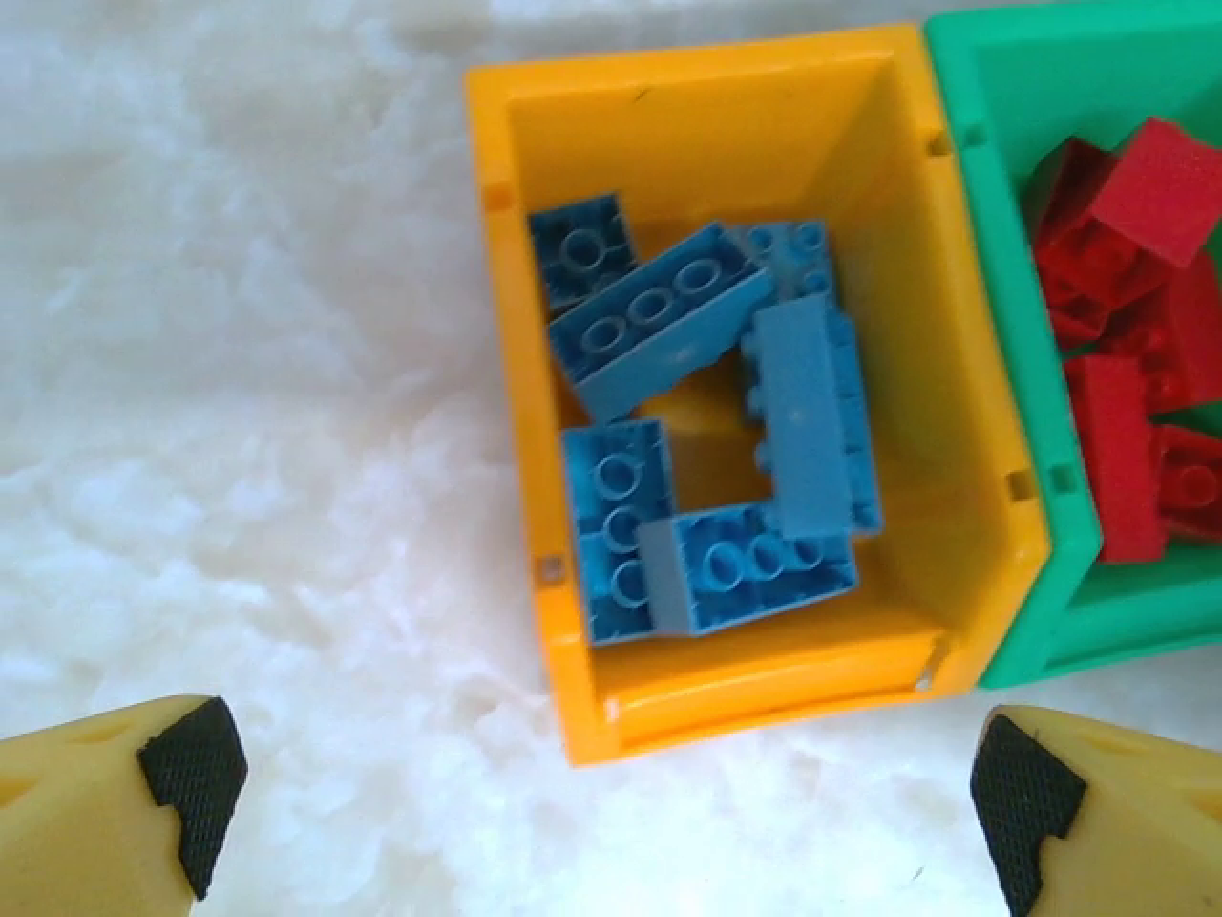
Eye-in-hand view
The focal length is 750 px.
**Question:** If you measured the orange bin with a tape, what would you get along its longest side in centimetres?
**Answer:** approx. 18.0 centimeters

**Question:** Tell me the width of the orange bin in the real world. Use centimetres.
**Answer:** approx. 11.8 centimeters

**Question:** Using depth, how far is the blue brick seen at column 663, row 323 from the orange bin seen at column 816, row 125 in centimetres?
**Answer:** approx. 7.3 centimeters

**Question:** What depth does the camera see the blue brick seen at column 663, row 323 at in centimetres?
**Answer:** approx. 21.6 centimeters

